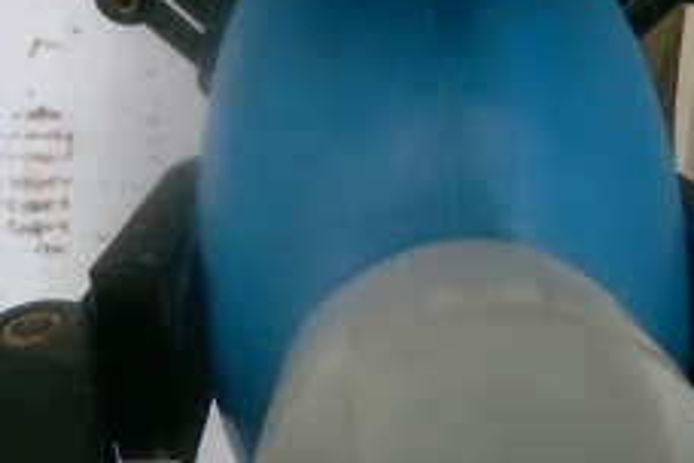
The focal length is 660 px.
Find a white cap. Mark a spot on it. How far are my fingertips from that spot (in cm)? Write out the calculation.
Where the fingertips would meet: pixel (409, 200), depth ≈ 11.4 cm
White cap: pixel (479, 400), depth ≈ 5.0 cm
Forward = object depth - fingertip depth = 5.0 - 11.4 = -6.4 cm
Right of the fingertips ≈ 0.0 cm
Down from the fingertips ≈ 1.1 cm
Distance = √(forward² + right² + down²) = √((-6.4)² + 0.0² + 1.1²) = 6.5 cm
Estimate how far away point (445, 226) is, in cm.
6.6
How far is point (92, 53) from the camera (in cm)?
32.3
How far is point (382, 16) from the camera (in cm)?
7.2
